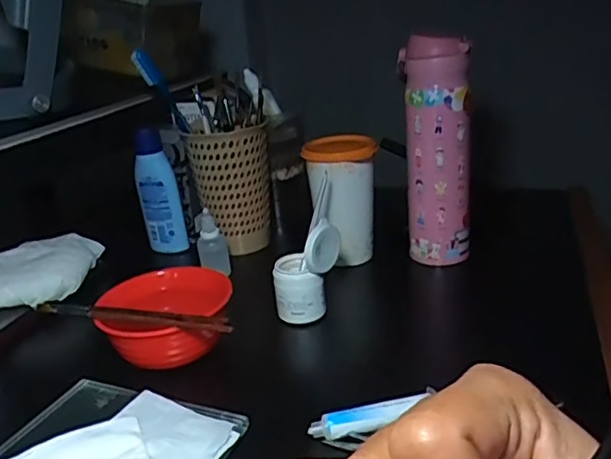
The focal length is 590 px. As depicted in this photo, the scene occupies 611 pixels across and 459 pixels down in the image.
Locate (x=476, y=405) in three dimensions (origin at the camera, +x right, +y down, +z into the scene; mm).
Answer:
(47, 49, 163)

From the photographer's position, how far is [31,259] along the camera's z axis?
0.60 meters

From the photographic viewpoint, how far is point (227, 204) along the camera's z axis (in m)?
0.65

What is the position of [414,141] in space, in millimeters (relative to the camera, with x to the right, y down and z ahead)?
(103, -83, 562)

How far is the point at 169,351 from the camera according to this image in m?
0.46

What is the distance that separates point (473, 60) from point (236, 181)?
34.8cm

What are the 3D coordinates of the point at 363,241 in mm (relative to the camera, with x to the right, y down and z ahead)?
(60, 12, 610)

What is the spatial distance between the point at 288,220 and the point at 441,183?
240 mm

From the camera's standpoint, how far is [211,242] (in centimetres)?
60.9

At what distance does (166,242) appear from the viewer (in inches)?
27.31

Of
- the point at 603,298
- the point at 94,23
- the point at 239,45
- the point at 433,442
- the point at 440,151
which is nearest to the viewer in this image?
the point at 433,442

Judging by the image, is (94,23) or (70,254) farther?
(94,23)

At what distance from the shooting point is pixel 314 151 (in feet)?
1.89

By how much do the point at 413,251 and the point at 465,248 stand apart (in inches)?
2.11

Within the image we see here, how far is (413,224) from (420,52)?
0.17 metres

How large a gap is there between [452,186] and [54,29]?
398 millimetres

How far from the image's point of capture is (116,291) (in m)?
0.51

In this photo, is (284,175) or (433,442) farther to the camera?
(284,175)

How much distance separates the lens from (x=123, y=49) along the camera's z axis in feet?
2.27

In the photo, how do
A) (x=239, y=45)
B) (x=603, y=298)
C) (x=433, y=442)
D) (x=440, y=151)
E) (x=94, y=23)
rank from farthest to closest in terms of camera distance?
1. (x=239, y=45)
2. (x=94, y=23)
3. (x=440, y=151)
4. (x=603, y=298)
5. (x=433, y=442)

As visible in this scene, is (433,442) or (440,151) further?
(440,151)

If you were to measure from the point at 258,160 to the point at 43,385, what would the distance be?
31.1 cm

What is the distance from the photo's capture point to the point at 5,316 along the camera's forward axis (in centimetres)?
57.2
